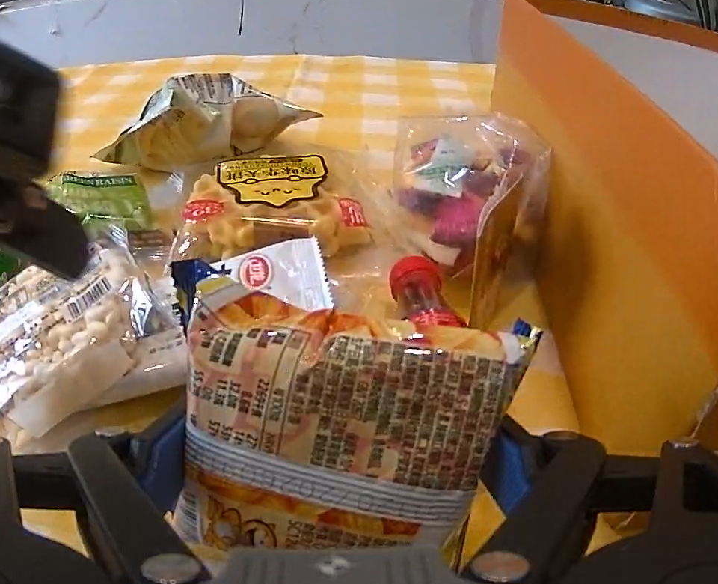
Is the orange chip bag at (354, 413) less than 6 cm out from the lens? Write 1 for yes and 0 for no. 0
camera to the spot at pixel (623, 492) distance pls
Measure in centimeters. 8.1 cm.
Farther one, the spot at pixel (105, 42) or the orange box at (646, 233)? The spot at pixel (105, 42).
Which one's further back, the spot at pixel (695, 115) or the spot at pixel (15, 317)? The spot at pixel (695, 115).
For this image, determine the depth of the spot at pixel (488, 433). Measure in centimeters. 10.0 cm.
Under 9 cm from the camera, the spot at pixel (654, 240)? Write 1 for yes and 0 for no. 0
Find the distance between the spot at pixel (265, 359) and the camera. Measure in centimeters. 10.1 cm.
